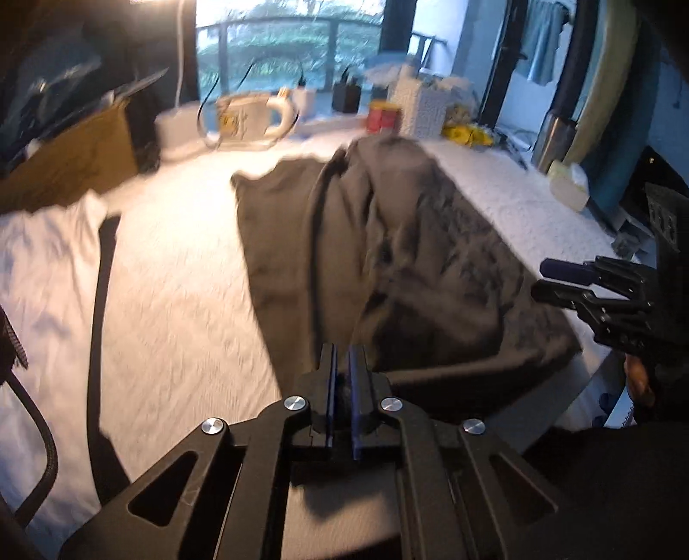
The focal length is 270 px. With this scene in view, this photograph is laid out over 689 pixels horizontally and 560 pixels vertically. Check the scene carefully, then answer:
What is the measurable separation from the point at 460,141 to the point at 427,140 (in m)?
0.079

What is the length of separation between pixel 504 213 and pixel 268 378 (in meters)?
0.358

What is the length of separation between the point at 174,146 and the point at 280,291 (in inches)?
13.87

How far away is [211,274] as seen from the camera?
20.1cm

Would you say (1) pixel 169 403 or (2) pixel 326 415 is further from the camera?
(1) pixel 169 403

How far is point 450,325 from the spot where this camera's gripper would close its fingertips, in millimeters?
74

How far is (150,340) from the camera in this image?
0.156 m

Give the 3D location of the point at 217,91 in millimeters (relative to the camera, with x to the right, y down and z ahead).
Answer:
(-878, -1366, 1336)

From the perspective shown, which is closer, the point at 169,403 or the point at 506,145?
the point at 169,403

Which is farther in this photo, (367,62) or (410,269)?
(367,62)

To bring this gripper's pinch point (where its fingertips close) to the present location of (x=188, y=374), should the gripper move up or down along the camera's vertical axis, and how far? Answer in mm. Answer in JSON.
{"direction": "down", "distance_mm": 25}

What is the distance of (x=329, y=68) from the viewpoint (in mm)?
1677

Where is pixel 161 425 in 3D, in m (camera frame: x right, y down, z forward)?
(-0.115, 0.090, 0.122)

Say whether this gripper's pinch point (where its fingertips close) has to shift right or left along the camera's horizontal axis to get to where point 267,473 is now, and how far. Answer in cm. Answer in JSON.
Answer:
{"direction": "left", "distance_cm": 1.7}

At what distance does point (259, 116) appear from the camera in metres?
0.344

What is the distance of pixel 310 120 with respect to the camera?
392 millimetres

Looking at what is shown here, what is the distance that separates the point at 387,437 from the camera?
6.7 cm

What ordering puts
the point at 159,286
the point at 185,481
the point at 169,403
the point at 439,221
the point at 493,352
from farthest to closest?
1. the point at 439,221
2. the point at 159,286
3. the point at 493,352
4. the point at 169,403
5. the point at 185,481

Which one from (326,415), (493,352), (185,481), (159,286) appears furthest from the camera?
(159,286)

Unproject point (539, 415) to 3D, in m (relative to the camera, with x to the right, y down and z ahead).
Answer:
(0.150, 0.099, 0.141)

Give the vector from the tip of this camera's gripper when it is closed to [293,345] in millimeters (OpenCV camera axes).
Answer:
(-32, 5, 37)

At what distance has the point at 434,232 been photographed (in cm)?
22.0

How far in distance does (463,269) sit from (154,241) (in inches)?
11.54

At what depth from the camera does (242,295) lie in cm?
19.3

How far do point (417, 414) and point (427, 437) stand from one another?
10mm

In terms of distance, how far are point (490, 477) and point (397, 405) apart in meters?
0.039

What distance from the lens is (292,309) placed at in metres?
0.184
